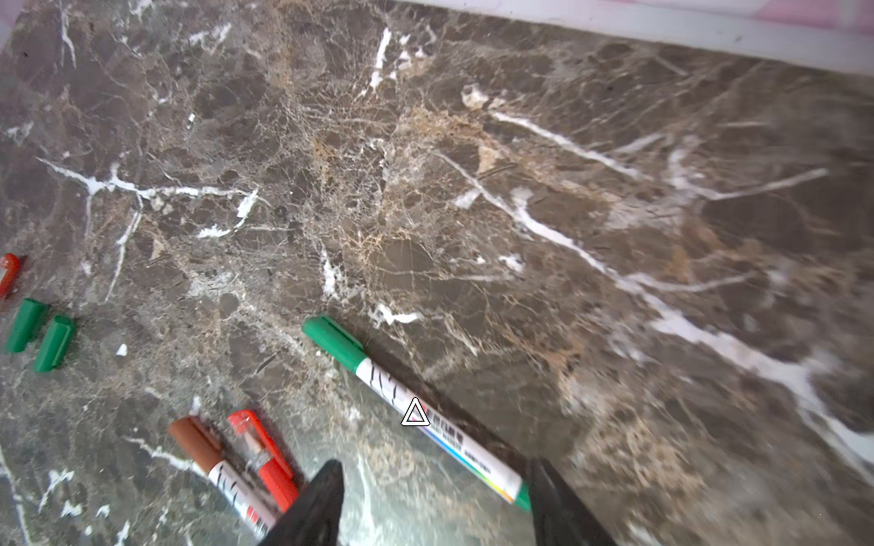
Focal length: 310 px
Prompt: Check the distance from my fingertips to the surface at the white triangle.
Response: 59 mm

